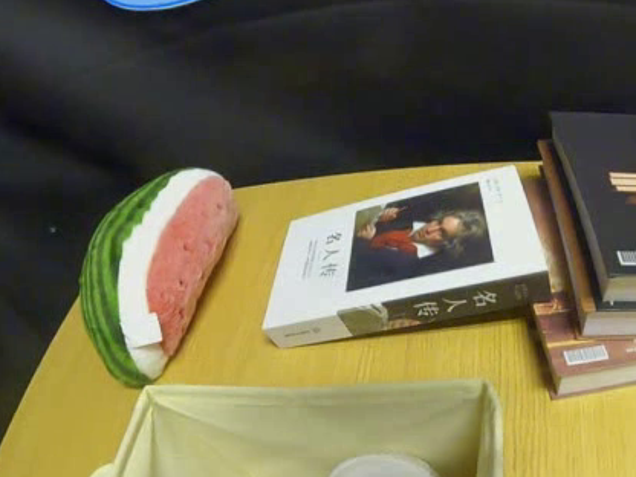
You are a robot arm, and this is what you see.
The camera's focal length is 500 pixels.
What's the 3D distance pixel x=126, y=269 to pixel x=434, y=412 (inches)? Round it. About 16 inches.
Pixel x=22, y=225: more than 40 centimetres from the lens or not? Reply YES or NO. YES
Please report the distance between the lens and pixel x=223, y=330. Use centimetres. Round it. About 53 centimetres.
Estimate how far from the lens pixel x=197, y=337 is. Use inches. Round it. It's 22 inches away.
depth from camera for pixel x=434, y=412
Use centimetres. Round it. Pixel x=434, y=412 sits about 22 centimetres away.
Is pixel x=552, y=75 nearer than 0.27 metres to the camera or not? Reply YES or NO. NO
